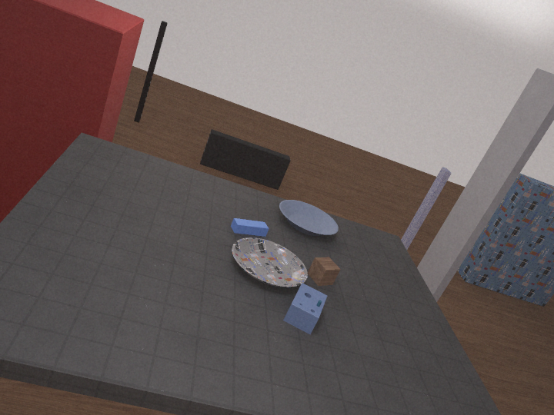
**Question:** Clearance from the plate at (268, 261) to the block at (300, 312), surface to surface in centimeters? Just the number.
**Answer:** 0.9

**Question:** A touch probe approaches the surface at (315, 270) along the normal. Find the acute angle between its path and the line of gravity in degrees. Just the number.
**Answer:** 90

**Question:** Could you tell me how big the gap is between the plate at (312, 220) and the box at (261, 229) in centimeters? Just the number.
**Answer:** 6.8

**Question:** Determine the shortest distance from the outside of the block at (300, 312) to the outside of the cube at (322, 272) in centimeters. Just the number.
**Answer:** 7.5

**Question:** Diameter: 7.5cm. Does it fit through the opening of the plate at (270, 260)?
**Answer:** Yes

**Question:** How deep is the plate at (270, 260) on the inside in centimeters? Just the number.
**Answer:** 1.4

